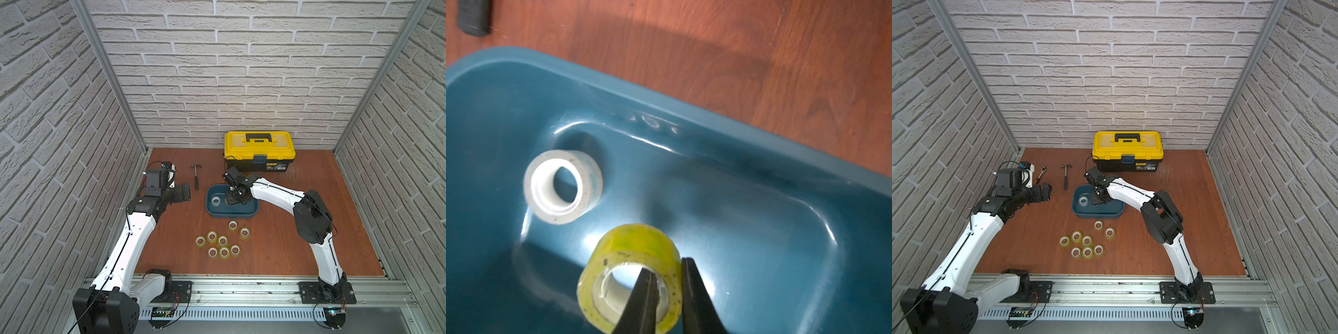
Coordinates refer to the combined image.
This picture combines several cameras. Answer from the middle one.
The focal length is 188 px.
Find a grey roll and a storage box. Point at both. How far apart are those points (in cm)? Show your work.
Grey roll: pixel (543, 191), depth ≈ 13.0 cm
Storage box: pixel (745, 220), depth ≈ 13.0 cm
Difference across the image ≈ 14.1 cm
Depth difference = 13.0 - 13.0 = 0.0 cm
Total distance = √(difference across the image² + depth difference²) = √(14.1² + 0.0²) = 14.1 cm
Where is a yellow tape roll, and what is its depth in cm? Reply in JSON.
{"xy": [637, 242], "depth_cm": 8.3}
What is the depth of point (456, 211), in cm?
10.4
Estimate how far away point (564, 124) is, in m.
0.136
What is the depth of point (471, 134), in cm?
9.4
